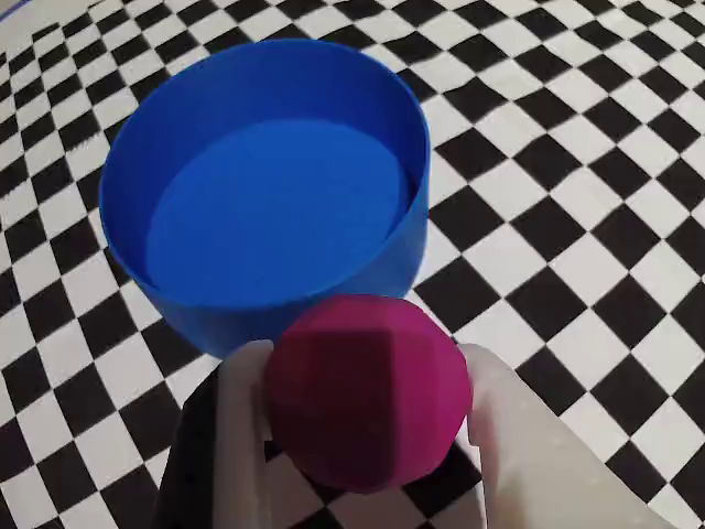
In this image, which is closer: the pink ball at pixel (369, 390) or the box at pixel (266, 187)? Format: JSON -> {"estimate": "pink ball"}
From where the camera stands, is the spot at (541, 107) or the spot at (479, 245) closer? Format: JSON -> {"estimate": "spot at (479, 245)"}
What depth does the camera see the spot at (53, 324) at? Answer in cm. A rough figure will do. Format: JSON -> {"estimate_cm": 18}
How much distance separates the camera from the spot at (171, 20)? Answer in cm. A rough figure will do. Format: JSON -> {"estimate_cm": 27}
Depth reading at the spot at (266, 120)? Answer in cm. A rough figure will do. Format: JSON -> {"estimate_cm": 22}
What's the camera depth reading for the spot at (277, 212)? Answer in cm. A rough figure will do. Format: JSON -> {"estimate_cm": 20}
